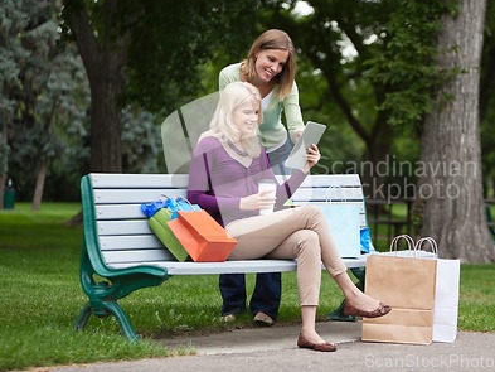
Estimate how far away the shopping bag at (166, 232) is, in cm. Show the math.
Opposite edges: (161, 208), (183, 261)
Physical size: about 37.7 cm
Size in pixels = sqrt((183 - 161)^2 + (261 - 208)^2) = 57 px
Focal length: about 1770 px
Distance from the camera = focal length * physical size / size in pixels = 1770 * 37.7 / 57 = 1170.7 cm
